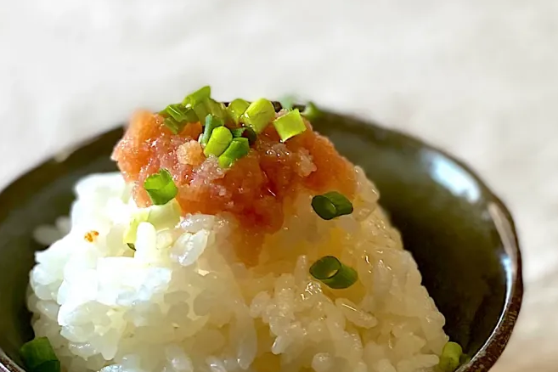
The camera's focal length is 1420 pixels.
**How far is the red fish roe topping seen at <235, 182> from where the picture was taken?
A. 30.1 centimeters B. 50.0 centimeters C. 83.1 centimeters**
A

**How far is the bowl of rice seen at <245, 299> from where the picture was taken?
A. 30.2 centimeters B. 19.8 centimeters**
A

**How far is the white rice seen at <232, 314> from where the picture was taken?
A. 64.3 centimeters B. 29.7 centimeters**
B

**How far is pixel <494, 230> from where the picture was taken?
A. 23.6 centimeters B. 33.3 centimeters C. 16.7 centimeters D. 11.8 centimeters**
B

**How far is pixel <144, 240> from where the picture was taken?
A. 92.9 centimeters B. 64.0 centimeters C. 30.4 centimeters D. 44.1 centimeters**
C

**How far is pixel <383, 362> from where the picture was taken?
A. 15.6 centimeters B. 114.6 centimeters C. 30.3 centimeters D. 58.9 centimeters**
C

